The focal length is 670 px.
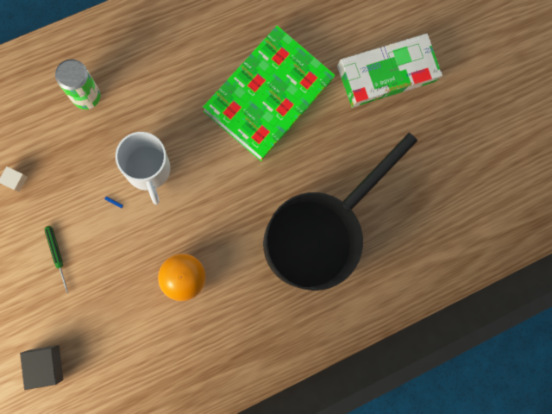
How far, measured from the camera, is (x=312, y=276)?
123.8 centimetres

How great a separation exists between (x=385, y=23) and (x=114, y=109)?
0.55 metres

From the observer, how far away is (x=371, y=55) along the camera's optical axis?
1260 mm

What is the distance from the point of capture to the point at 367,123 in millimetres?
1285

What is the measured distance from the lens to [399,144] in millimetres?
1165

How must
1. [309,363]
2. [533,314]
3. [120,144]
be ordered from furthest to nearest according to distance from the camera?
1. [309,363]
2. [120,144]
3. [533,314]

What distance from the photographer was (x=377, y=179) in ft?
3.83

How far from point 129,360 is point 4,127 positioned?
48.0 centimetres

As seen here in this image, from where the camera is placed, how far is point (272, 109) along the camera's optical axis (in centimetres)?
123.5

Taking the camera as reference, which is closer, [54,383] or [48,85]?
[54,383]

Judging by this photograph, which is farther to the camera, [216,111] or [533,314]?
[216,111]

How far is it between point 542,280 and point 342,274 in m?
0.33

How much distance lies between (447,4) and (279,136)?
17.31 inches

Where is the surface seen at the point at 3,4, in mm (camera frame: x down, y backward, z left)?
(-573, -1899, 773)

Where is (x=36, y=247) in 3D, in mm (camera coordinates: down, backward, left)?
(74, -1204, 430)

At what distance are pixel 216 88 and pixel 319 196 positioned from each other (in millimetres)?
292

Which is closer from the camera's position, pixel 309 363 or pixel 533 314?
pixel 533 314

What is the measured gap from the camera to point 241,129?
1.23 metres

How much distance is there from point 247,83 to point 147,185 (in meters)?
0.26

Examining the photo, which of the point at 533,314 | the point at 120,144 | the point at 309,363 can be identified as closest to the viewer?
the point at 533,314

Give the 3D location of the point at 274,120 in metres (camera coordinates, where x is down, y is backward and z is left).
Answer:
(-0.159, -1.233, 0.002)

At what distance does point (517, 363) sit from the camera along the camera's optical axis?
6.278 ft

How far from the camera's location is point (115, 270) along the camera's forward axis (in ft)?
3.98
